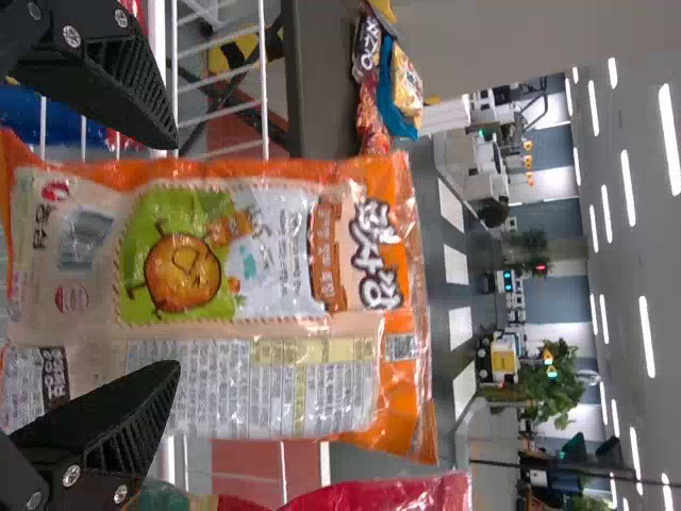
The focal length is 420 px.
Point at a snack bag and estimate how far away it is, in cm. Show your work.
Position in the image: (261, 274)
Edges: (7, 284), (425, 308)
Span in pixels = sqrt((425 - 7)^2 + (308 - 284)^2) = 419 px
Real span ≈ 20.2 cm
Distance = focal length * real span / span in pixels = 420 * 20.2 / 419 = 20.2 cm
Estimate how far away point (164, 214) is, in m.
0.195
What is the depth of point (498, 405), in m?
6.695
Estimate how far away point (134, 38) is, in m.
0.123
